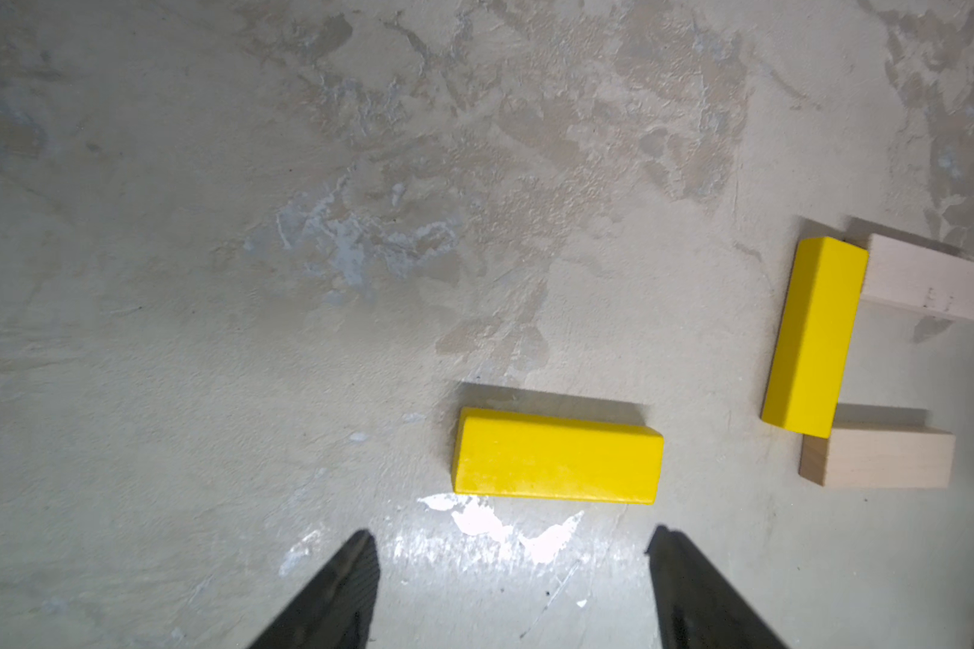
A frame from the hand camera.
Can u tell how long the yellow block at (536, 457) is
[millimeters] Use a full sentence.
The longest measurement of the yellow block at (536, 457) is around 91 millimetres.
